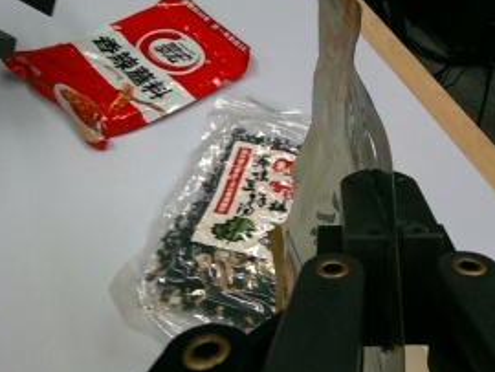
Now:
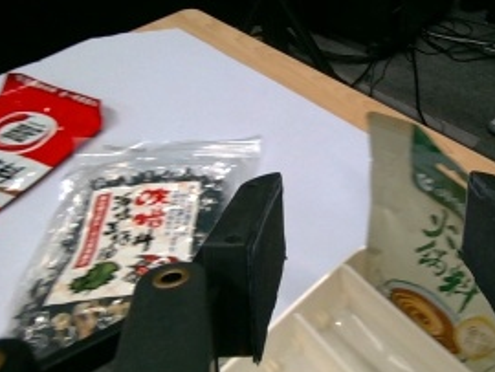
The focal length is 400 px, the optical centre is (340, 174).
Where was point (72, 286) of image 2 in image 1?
[213, 230]
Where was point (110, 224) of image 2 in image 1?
[249, 181]
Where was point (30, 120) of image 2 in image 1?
[181, 41]
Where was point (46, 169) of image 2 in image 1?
[191, 99]
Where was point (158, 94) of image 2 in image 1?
[297, 57]
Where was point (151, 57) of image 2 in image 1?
[294, 15]
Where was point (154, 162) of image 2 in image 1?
[290, 130]
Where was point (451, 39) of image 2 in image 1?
out of view
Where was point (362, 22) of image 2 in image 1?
[456, 23]
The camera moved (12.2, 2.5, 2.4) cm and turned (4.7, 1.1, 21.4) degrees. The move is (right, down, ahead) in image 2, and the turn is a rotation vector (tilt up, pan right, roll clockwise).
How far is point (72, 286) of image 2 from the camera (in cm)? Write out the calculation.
Match in image 1: (213, 230)
Lens distortion: small
With the camera's turn undone = (213, 230) rotated by (-4.7, -1.1, -21.4) degrees = (238, 309)
Shift in x = 238 - 72 = 166 px
Pixels from centre = 238 - 340 = -102 px
Depth = (focal length · move right - pixels from centre · move ahead) / shift = (400 · 12.2 - (-102) · 2.4) / 166 = (4880 - (-244.8)) / 166 = 5124.8 / 166 = 30.9 cm
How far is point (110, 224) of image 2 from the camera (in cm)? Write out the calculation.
Match in image 1: (249, 181)
Lens distortion: small
With the camera's turn undone = (249, 181) rotated by (-4.7, -1.1, -21.4) degrees = (255, 248)
Shift in x = 255 - 110 = 145 px
Pixels from centre = 255 - 340 = -85 px
Depth = (focal length · move right - pixels from centre · move ahead) / shift = (400 · 12.2 - (-85) · 2.4) / 145 = (4880 - (-204)) / 145 = 5084 / 145 = 35.1 cm
